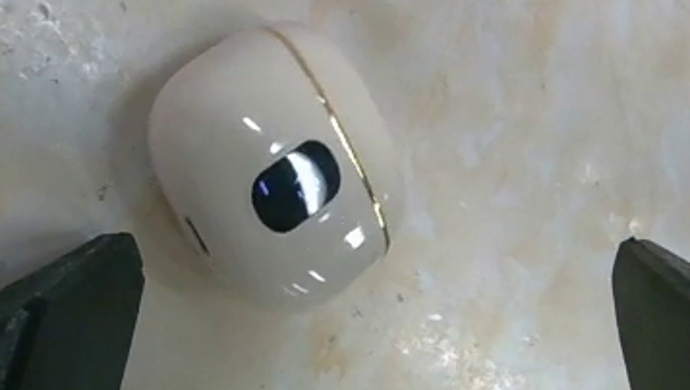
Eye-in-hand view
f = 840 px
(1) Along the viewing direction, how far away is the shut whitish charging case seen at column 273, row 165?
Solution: I'd say 14.3 cm.
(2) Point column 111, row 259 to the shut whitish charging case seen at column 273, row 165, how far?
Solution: Somewhere around 3.1 cm.
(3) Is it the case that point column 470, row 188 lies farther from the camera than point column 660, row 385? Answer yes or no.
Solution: Yes.
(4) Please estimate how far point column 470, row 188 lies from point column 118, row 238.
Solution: Just about 9.8 cm.
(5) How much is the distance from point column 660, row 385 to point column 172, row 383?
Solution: approx 8.9 cm
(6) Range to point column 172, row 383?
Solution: It's roughly 16.4 cm from the lens.
